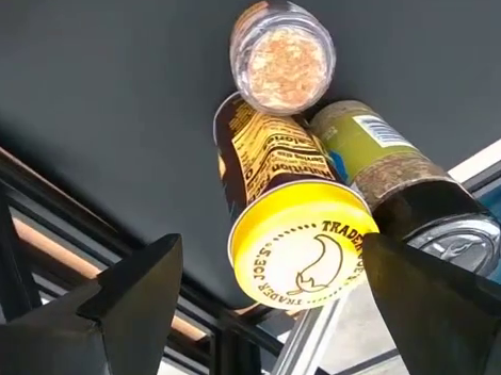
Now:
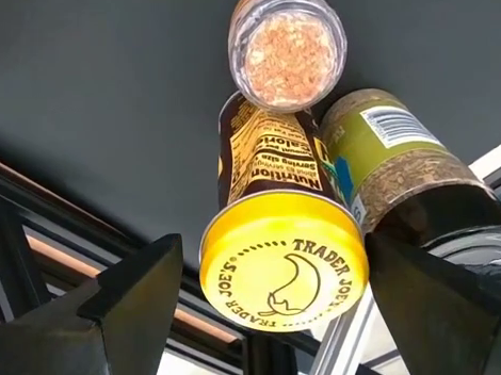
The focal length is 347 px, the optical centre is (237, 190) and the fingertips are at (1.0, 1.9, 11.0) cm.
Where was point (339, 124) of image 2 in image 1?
[331, 125]
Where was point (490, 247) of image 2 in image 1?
[466, 233]
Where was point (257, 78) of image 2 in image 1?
[257, 81]
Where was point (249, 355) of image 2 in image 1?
[217, 353]
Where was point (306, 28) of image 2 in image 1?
[303, 42]
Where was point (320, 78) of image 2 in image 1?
[311, 87]
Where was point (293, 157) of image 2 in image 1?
[303, 152]
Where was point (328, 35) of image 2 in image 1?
[321, 51]
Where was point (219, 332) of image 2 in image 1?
[188, 329]
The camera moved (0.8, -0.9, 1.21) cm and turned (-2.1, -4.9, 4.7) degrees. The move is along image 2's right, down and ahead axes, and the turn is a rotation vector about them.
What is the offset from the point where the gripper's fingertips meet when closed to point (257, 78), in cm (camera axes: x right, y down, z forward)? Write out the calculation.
In image 1: (257, 81)
Lens distortion: small
With the camera's turn undone = (257, 81) rotated by (2.1, 4.9, -4.7) degrees = (278, 63)
Parallax in x = 278 - 257 = 21 px
Pixels from centre = 278 - 237 = 41 px
Depth = (focal length × move right - pixels from centre × move ahead) / parallax = (347 × 0.8 - 41 × 1.21) / 21 = (277.6 - 49.61) / 21 = 227.99 / 21 = 10.9 cm
Right of the camera = (x - centre x) × depth / focal length = (257 - 237) × 10.9 / 347 = 0.6 cm
Down from the camera = (y - centre y) × depth / focal length = (78 - 190) × 10.9 / 347 = -3.5 cm
From the fingertips = (right, down, depth) - fingertips = (0.6, -3.5, 10.9) - (1.0, 1.9, 11.0) = (-0.4, -5.4, -0.1) cm
Between the fingers? no
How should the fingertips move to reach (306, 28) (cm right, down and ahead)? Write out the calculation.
In image 1: (303, 42)
Lens distortion: small
With the camera's turn undone = (303, 42) rotated by (2.1, 4.9, -4.7) degrees = (322, 17)
Parallax in x = 322 - 306 = 16 px
Pixels from centre = 322 - 237 = 85 px
Depth = (focal length × move right - pixels from centre × move ahead) / parallax = (347 × 0.8 - 85 × 1.21) / 16 = (277.6 - 102.85) / 16 = 174.75 / 16 = 10.9 cm
Right of the camera = (x - centre x) × depth / focal length = (306 - 237) × 10.9 / 347 = 2.2 cm
Down from the camera = (y - centre y) × depth / focal length = (28 - 190) × 10.9 / 347 = -5.1 cm
From the fingertips = (right, down, depth) - fingertips = (2.2, -5.1, 10.9) - (1.0, 1.9, 11.0) = (1.2, -7.0, -0.1) cm
Between the fingers? no
